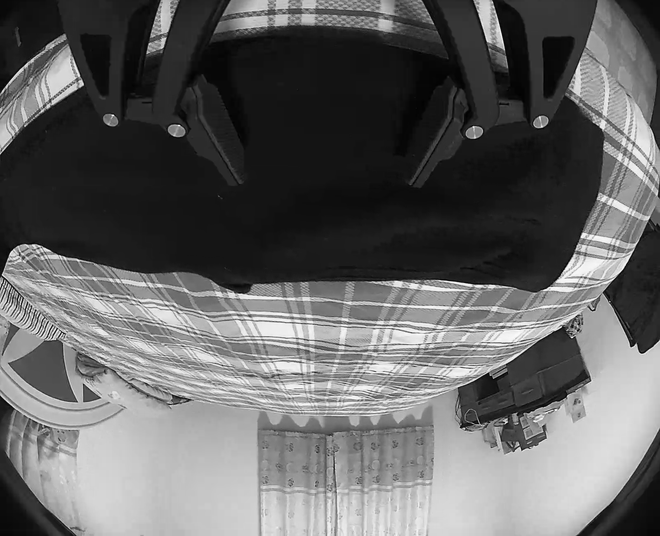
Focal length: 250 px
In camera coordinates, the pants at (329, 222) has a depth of 13.4 cm.
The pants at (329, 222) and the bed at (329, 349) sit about 25.5 cm from each other.
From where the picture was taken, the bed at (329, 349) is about 33.8 cm away.
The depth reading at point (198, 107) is 6.0 cm.
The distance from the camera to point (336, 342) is 31.8 cm.
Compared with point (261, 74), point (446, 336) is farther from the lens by 20.6 cm.
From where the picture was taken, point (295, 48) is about 7.4 cm away.
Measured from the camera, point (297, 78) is 8.4 cm away.
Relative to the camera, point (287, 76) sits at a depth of 8.3 cm.
